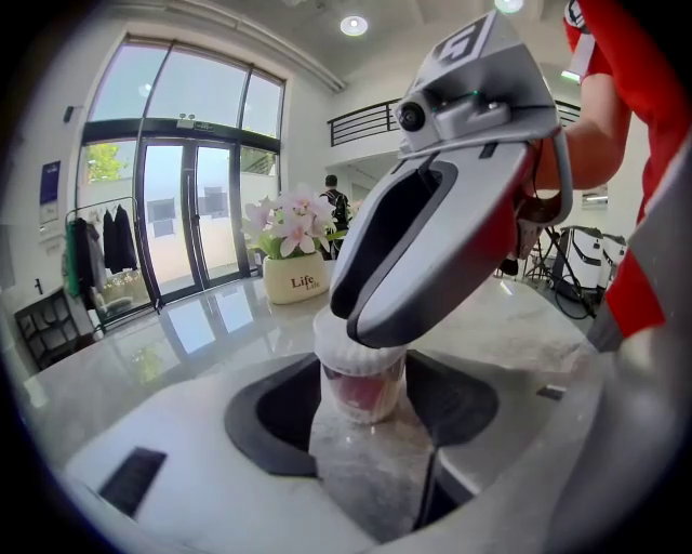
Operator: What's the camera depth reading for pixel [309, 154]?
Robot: Approx. 3.23 m.
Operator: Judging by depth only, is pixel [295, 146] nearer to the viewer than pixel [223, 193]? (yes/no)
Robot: No.
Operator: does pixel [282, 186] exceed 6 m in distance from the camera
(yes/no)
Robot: No.
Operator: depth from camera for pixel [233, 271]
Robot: Approx. 2.68 m.
